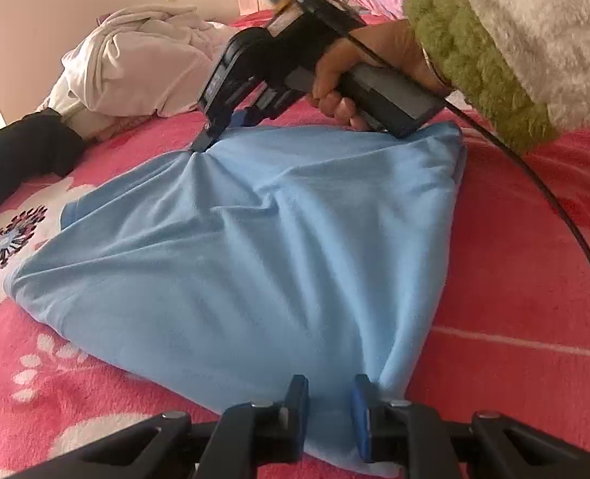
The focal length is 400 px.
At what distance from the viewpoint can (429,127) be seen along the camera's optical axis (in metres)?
0.285

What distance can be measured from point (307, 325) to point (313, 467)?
0.062m

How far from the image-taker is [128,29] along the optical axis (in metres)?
0.542

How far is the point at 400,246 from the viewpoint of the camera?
0.630 ft

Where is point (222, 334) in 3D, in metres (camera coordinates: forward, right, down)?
(0.180, -0.033, 0.043)

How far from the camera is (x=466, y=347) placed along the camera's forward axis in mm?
169

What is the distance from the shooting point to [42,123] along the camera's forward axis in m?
0.501

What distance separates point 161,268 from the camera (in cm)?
22.2

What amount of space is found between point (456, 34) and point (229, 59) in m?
0.157

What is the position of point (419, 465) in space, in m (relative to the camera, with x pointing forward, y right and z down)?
(0.066, 0.024, 0.043)

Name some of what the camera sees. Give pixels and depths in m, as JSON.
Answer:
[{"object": "black garment", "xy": [1, 167], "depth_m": 0.481}, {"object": "green cuff", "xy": [476, 65], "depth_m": 0.207}, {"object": "light blue garment", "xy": [260, 259], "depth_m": 0.209}, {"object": "pink flowered bedspread", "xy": [530, 275], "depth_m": 0.193}]

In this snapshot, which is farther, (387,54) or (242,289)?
(387,54)

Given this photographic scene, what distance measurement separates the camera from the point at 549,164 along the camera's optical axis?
0.887 feet

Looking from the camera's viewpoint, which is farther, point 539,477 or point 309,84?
point 309,84

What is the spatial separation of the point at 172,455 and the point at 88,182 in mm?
422

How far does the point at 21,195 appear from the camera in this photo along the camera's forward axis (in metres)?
0.490

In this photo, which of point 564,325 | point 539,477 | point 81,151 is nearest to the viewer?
point 539,477

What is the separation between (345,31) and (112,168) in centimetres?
30.7
